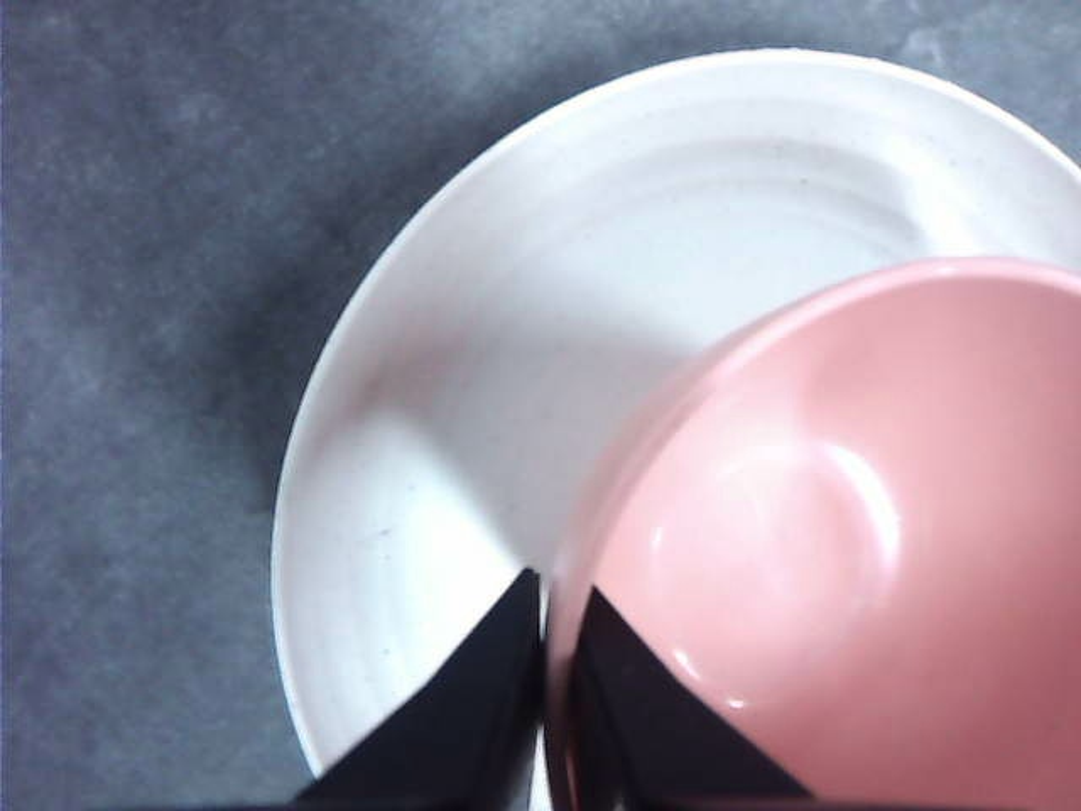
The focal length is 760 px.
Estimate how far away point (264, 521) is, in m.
0.17
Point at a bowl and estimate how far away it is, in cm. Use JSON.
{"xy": [831, 524], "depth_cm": 16.2}
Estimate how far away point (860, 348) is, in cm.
13.2
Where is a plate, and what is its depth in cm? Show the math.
Position in the image: (696, 193)
Endpoints: (274, 546), (960, 90)
Size in the image = sqrt((960 - 274)^2 + (546 - 90)^2) = 824 px
True size ≈ 16.4 cm
Depth = focal length * true size / size in the image = 760 * 16.4 / 824 = 15.1 cm
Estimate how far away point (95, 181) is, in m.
0.16
